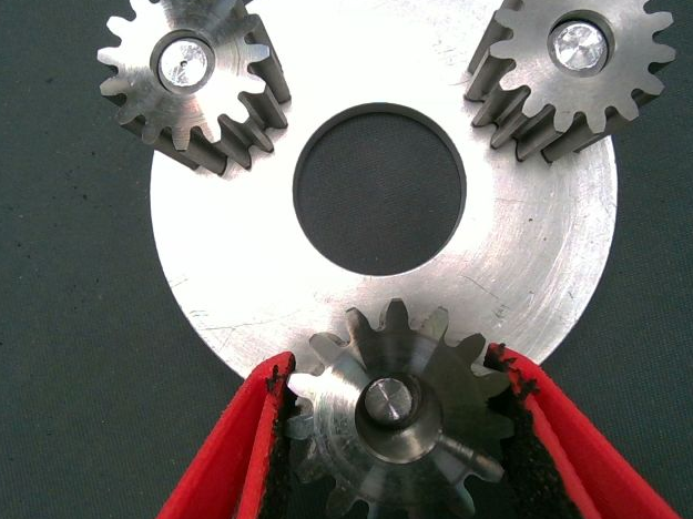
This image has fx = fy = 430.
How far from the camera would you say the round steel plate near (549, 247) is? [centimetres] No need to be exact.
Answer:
~12 centimeters.
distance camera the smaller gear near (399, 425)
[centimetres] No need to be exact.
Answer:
~8 centimeters.
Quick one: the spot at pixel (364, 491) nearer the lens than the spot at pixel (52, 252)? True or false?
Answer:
True.
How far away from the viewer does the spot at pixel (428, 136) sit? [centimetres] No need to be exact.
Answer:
~13 centimeters.
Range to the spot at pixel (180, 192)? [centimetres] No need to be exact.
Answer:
~13 centimeters.
